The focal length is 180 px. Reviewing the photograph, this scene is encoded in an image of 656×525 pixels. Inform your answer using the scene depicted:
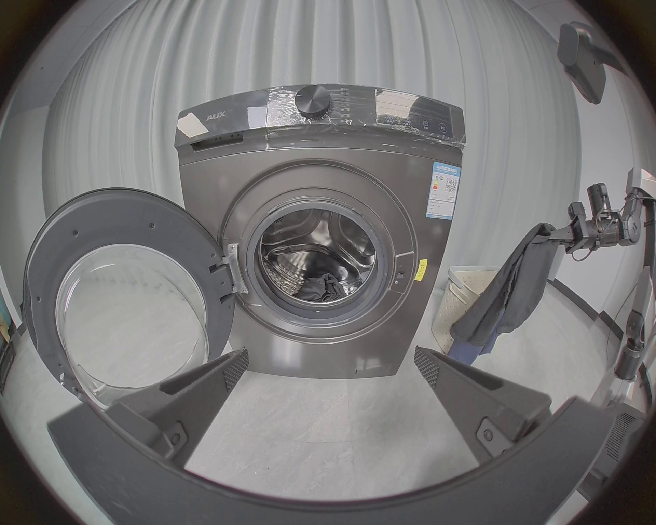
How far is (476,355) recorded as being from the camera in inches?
19.49

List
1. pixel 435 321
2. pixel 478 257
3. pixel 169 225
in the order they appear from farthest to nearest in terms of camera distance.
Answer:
pixel 478 257, pixel 435 321, pixel 169 225

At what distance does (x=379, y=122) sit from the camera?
0.804ft

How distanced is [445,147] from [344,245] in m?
0.470

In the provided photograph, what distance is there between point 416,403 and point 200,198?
0.885m

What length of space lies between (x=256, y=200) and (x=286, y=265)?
0.421 meters

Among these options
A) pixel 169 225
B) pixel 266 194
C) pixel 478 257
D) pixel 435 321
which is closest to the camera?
pixel 169 225

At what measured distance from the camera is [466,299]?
0.547 metres

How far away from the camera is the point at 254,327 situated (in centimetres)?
47.0

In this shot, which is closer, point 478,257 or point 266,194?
point 266,194

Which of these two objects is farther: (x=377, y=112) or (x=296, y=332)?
(x=296, y=332)

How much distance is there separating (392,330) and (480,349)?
16.18 inches

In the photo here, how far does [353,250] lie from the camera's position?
687 millimetres

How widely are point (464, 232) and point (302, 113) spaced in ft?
3.539

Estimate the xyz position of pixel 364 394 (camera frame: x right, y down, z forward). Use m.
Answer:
(0.130, 0.477, 0.540)

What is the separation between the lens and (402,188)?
0.995 feet

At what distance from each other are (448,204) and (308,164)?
289 millimetres

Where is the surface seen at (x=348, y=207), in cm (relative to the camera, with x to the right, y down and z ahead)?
(3.9, -10.3, 32.6)

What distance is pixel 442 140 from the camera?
0.814 ft

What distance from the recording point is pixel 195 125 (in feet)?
0.786

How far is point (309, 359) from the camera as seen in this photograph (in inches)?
20.78

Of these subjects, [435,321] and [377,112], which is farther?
[435,321]

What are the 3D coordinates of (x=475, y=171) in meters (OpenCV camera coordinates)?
(0.816, -0.505, 0.737)
